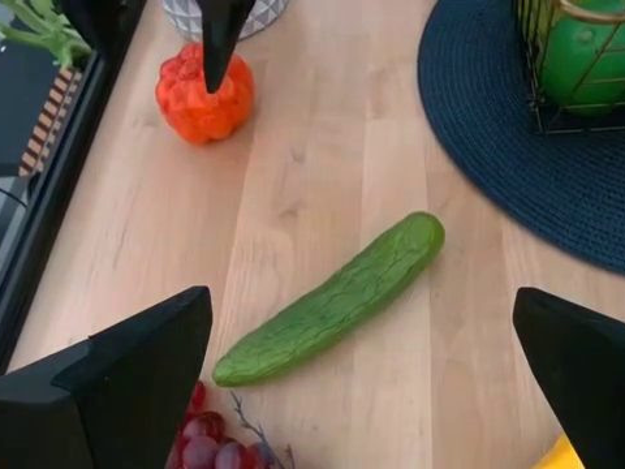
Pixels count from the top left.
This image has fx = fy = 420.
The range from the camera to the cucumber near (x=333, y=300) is 245 millimetres.
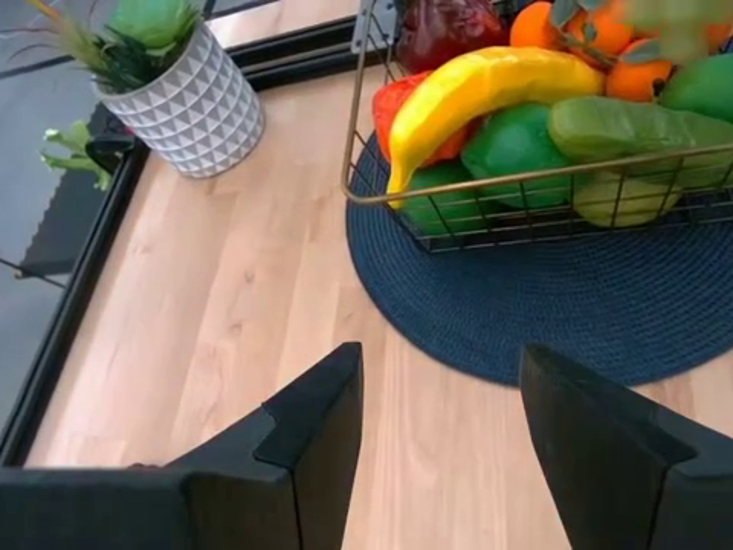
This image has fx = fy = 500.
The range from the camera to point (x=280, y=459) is 59 millimetres.
